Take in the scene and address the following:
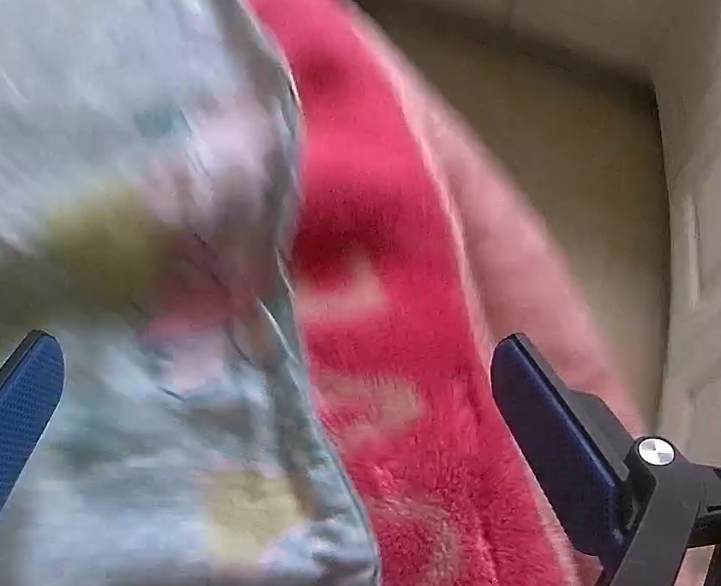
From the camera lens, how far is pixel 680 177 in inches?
34.10

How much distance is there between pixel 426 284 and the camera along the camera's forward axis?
156 millimetres

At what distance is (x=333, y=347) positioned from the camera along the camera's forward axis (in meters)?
0.14

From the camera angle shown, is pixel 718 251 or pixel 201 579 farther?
pixel 718 251

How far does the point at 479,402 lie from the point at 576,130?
101.7 centimetres

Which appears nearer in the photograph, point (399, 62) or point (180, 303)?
point (180, 303)

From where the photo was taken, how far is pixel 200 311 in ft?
0.45

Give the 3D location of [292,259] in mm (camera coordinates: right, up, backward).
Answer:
(-20, 10, -154)

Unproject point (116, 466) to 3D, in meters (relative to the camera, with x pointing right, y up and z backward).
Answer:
(-0.058, -0.045, -0.116)

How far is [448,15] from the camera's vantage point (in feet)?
3.83

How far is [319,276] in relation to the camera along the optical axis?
0.15 m

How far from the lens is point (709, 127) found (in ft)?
2.54

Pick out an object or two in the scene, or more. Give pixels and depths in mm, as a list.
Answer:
- red fleece blanket (369, 231): 161 mm

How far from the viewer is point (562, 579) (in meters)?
0.12

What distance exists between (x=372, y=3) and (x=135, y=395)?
126.5 centimetres

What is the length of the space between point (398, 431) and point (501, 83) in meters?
1.07

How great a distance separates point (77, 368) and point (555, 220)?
853 millimetres
